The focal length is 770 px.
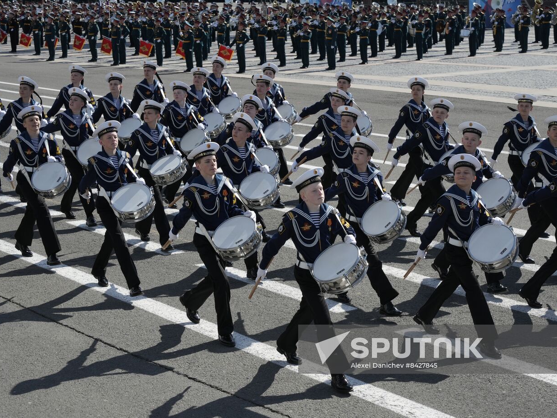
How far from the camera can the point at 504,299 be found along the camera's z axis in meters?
9.30

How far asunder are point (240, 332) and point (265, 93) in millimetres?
6921

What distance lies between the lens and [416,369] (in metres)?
7.54

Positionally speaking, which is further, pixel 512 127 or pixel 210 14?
pixel 210 14

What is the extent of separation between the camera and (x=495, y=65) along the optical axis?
3197 centimetres

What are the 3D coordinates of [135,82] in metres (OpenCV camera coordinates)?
(-5.35, -4.74, 28.85)

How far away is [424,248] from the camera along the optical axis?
26.9ft

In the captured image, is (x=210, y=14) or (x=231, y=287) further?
(x=210, y=14)

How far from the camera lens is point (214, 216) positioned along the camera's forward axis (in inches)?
329

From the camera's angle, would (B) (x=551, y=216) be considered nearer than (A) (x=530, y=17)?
Yes

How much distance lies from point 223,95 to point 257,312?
28.7 ft

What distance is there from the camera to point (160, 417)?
21.8ft

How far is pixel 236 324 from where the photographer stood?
8.68 m

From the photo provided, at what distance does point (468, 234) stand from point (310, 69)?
83.2 ft

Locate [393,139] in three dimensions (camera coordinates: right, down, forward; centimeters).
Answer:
(196, -118, 1313)

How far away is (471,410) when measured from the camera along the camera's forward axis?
21.9 ft

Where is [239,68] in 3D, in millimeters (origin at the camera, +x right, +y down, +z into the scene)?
(-1600, -5845, 32025)

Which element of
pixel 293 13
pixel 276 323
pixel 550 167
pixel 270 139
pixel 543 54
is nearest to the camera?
pixel 276 323

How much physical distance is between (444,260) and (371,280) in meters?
1.08

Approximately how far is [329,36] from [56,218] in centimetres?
2223

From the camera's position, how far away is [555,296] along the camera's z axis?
30.7 feet

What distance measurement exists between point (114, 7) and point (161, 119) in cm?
3404

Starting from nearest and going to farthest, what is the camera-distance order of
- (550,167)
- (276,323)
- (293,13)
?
(276,323), (550,167), (293,13)
